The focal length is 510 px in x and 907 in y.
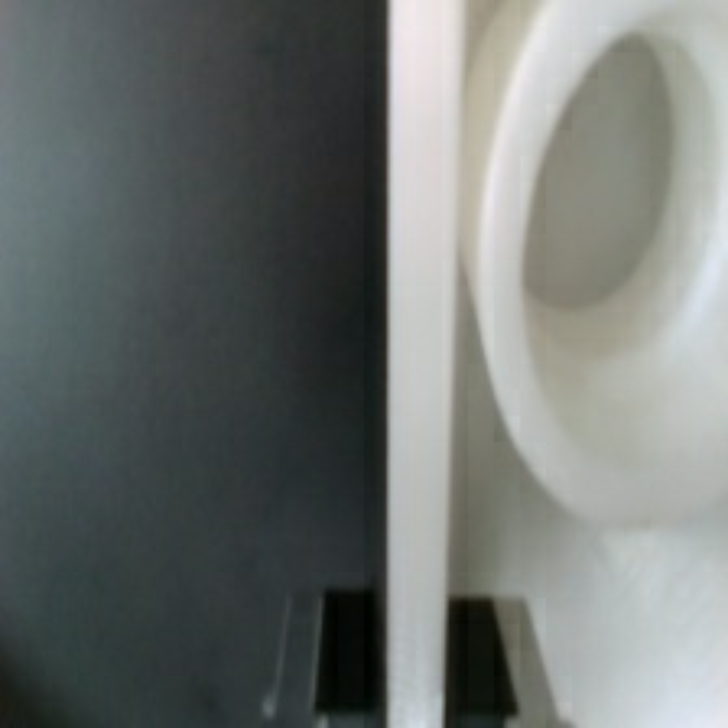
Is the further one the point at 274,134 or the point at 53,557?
the point at 53,557

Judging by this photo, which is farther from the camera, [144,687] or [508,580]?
[144,687]

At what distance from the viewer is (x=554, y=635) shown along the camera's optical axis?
8.4 cm

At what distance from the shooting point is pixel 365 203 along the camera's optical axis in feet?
0.292

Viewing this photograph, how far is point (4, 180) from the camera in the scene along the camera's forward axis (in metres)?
0.094

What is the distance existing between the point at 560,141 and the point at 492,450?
27mm

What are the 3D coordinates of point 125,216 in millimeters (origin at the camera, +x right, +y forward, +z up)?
(-44, 93, 14)

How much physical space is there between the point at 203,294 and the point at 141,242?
0.040ft

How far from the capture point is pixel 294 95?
0.086 metres

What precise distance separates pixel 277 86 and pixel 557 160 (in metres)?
0.045

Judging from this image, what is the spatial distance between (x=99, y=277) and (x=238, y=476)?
0.109 feet

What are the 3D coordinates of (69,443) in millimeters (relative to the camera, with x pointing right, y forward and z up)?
(-61, 104, -10)

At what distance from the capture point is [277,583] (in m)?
0.106

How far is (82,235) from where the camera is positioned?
9.5 centimetres

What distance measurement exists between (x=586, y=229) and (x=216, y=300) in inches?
2.49

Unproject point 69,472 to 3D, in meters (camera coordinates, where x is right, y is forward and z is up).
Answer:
(-0.061, 0.106, -0.013)

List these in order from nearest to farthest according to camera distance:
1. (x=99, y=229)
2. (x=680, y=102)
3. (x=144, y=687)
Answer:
1. (x=680, y=102)
2. (x=99, y=229)
3. (x=144, y=687)

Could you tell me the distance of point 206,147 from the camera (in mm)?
89

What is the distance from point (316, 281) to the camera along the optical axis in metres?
0.092

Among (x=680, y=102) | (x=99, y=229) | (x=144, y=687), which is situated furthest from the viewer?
(x=144, y=687)

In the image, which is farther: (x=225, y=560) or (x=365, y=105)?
(x=225, y=560)

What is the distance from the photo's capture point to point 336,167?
0.289 feet

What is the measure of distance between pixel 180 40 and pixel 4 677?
0.313 feet
